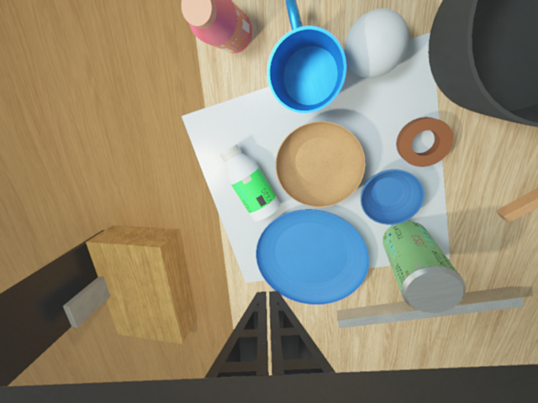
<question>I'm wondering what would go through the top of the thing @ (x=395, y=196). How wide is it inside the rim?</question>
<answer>0.08 metres</answer>
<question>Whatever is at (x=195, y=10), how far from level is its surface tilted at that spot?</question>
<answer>0°</answer>
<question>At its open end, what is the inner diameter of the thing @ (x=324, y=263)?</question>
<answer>0.18 metres</answer>
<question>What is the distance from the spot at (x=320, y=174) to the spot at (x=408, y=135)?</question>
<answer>0.12 metres</answer>
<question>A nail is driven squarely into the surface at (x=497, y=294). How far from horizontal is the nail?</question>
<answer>0°</answer>
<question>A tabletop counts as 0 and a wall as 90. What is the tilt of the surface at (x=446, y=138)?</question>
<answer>0°</answer>
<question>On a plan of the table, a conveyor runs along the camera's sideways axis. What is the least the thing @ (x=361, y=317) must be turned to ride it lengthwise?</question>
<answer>21°</answer>
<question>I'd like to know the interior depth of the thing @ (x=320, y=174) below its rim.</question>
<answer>0.03 metres</answer>
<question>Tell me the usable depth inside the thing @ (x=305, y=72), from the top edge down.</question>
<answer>0.09 metres</answer>
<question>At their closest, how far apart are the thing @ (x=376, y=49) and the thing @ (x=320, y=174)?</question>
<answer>0.06 metres</answer>
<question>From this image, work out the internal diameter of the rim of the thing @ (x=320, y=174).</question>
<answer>0.12 metres</answer>
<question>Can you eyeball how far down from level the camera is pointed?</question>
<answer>65°</answer>
